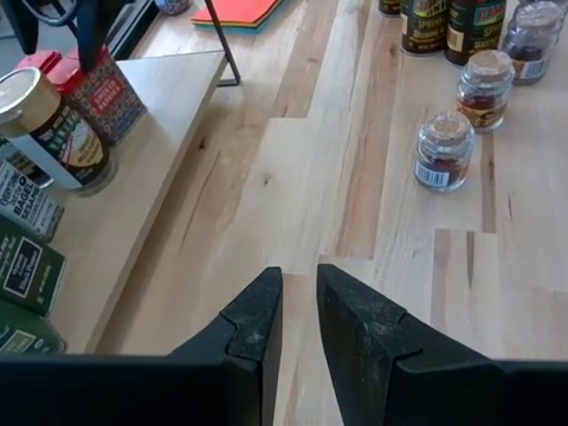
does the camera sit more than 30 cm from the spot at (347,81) Yes
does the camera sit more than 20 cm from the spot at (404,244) Yes
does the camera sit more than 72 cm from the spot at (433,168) No
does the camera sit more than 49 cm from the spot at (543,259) No
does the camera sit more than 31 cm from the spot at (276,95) Yes
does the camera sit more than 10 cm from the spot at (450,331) Yes
